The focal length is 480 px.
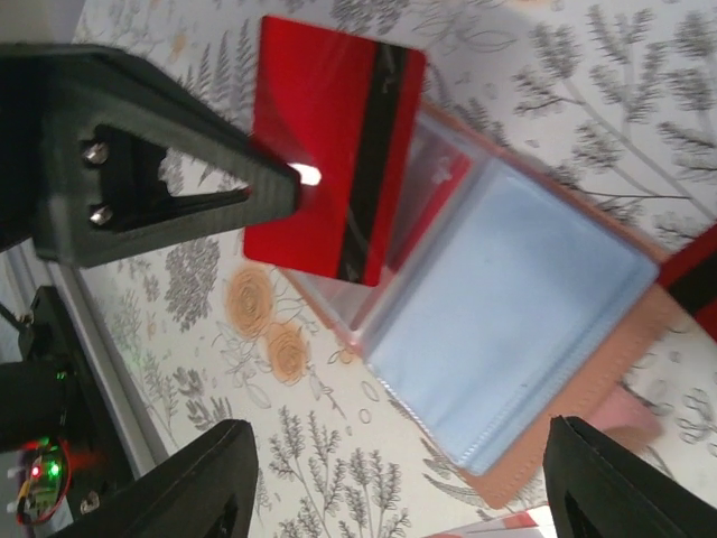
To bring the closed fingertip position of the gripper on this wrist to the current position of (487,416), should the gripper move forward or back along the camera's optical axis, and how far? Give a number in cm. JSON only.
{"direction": "forward", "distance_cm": 6.9}

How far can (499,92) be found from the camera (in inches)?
7.18

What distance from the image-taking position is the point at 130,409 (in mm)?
339

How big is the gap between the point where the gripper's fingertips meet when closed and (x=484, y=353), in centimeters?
7.9

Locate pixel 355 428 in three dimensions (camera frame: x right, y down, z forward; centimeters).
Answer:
(-0.1, 7.1, 21.4)

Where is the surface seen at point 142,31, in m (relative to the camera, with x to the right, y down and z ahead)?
(-0.160, -0.176, 0.371)

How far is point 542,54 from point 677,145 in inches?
2.34

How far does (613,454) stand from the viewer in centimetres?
7.0

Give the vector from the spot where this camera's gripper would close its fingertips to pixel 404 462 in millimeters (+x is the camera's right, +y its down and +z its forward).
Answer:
(10, 45, 102)

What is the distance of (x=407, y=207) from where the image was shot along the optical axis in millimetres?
192

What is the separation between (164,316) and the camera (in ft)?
1.05

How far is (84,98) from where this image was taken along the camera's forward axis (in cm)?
15.1

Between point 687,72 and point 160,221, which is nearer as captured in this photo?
point 687,72

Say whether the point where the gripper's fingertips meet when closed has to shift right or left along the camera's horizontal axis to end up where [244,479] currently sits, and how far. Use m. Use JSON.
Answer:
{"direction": "left", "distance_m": 0.031}

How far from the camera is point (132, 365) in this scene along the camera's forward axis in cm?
34.2

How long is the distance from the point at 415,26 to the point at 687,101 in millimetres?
117

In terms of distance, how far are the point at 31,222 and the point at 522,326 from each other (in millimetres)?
168

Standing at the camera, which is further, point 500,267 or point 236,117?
point 236,117

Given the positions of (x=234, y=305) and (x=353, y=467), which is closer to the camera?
(x=353, y=467)

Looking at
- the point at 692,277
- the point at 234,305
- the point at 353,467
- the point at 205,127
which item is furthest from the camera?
the point at 234,305

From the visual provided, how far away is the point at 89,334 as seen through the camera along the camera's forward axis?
1.240 feet

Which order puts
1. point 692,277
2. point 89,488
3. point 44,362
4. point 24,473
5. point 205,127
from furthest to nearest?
point 24,473 > point 44,362 > point 89,488 > point 205,127 > point 692,277

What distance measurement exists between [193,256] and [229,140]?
158mm

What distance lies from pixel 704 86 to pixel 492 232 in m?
0.08

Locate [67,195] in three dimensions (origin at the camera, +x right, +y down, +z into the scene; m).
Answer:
(-0.093, -0.024, 0.162)

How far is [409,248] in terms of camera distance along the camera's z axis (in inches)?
7.48

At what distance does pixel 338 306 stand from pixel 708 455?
141 mm
